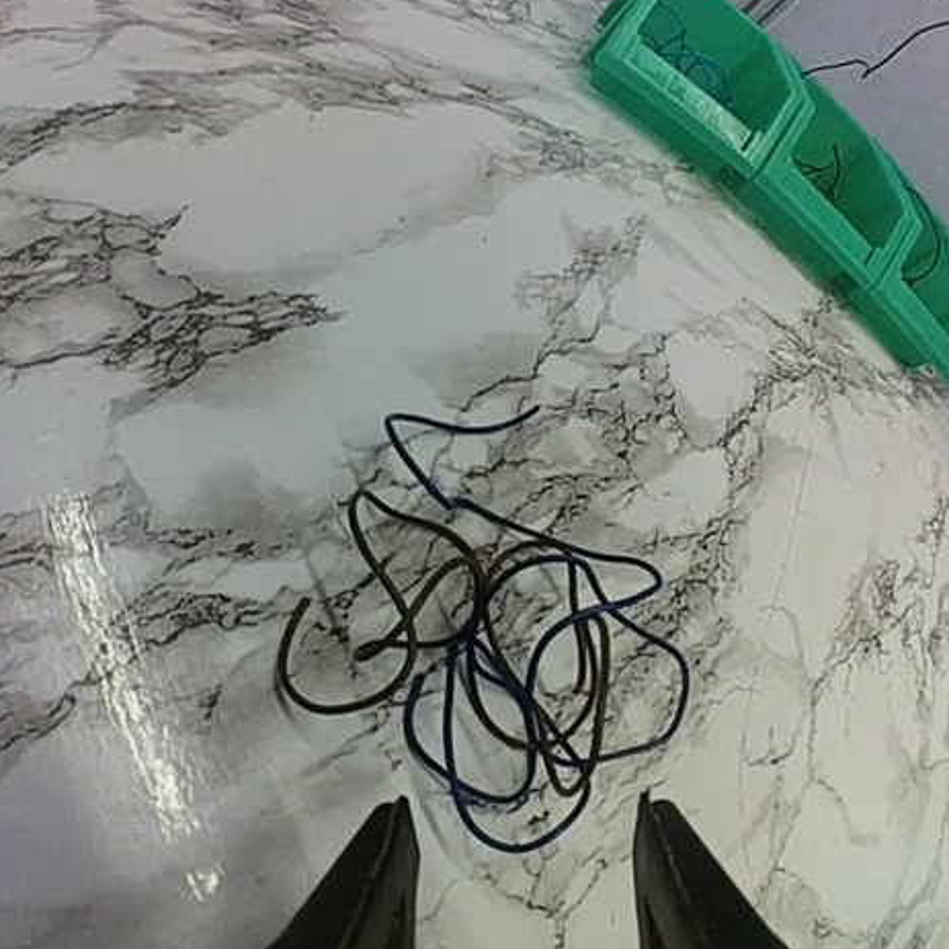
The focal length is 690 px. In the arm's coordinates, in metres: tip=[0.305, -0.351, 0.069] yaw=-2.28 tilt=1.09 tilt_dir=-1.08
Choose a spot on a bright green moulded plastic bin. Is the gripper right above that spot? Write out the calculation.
Bright green moulded plastic bin: pixel (732, 134)
Where the gripper would land: (371, 836)
Gap right in the picture: about 0.165 m
Gap up in the picture: about 0.363 m
Picture right, in the arm's axes = (cos(yaw), sin(yaw)) = (cos(-2.28), sin(-2.28)) = (-0.651, -0.759)
Picture up, in the arm's axes = (-sin(yaw), cos(yaw)) = (0.759, -0.651)
Move = gap right * picture right + gap up * picture up = 0.165 * (-0.651, -0.759) + 0.363 * (0.759, -0.651) = (0.168, -0.362) m
New position = tip + move = (0.305, -0.351) + (0.168, -0.362) = (0.473, -0.713) m
Distance to move = sqrt(0.168^2 + (-0.362)^2) = 0.399 m
Lined up (within 0.02 m)? 0.399 >= 0.02, so no
